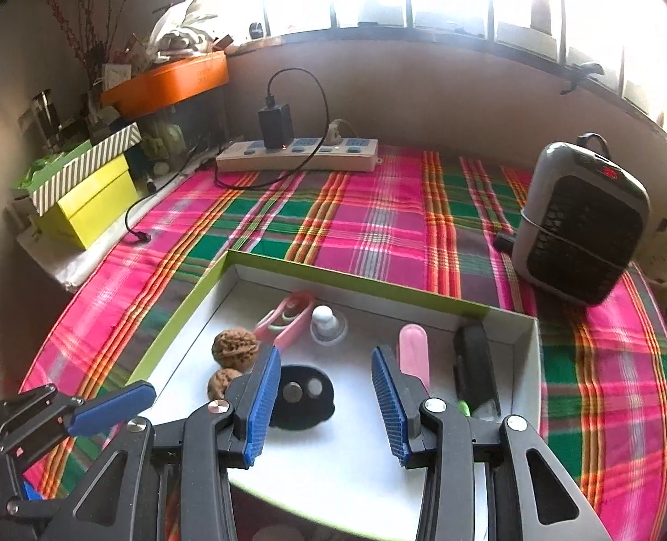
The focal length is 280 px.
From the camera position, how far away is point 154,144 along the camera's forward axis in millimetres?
433

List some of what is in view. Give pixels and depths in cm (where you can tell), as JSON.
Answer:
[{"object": "grey heater", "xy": [581, 222]}, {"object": "orange tray", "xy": [170, 82], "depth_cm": 33.4}, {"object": "shallow white box", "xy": [280, 469], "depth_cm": 13.1}, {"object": "pink clip", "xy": [287, 322], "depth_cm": 19.2}, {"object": "white knob", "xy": [325, 323], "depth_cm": 17.3}, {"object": "pink stick", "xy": [413, 354], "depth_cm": 15.6}]

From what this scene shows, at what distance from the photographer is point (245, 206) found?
331mm

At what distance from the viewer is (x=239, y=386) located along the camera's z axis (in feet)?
0.296

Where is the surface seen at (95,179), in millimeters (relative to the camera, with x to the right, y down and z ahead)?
(-364, -147, 301)

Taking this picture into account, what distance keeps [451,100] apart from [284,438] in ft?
1.681

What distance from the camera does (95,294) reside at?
24.3 centimetres

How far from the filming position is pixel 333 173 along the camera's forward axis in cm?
37.6

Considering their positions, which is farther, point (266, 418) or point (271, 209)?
point (271, 209)

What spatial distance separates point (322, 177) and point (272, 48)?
32.6 cm

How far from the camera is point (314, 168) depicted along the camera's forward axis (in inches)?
15.28

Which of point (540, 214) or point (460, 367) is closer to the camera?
point (460, 367)

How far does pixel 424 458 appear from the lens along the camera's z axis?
0.206 ft

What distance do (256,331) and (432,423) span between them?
13.9 centimetres

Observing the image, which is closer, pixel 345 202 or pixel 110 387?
pixel 110 387

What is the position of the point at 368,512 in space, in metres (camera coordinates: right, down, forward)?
(0.021, 0.132, 0.111)

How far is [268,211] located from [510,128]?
425 mm

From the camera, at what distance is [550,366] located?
0.525 feet
